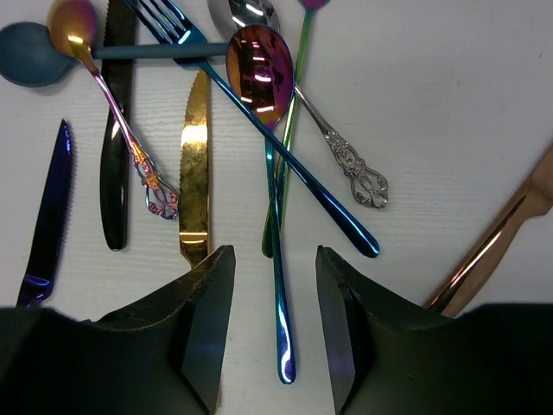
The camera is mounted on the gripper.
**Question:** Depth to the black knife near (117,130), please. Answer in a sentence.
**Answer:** The depth is 21.0 cm.

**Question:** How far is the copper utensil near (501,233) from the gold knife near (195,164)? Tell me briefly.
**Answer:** 18.2 cm

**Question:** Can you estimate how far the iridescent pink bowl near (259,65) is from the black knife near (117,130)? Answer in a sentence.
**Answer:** It's about 9.8 cm.

